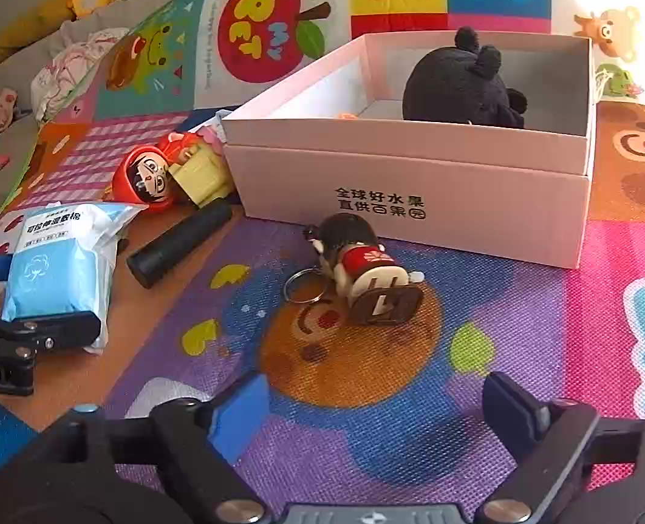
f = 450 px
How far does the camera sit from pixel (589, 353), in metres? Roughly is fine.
Depth: 0.16 metres.
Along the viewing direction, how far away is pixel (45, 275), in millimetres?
Somewhere near 216 millimetres.
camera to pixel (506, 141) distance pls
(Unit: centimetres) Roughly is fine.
17 centimetres from the camera.
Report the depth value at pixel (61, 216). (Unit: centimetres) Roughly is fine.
It's 24 centimetres away.
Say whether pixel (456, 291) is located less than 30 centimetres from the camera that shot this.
yep
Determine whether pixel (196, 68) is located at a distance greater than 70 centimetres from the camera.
nope
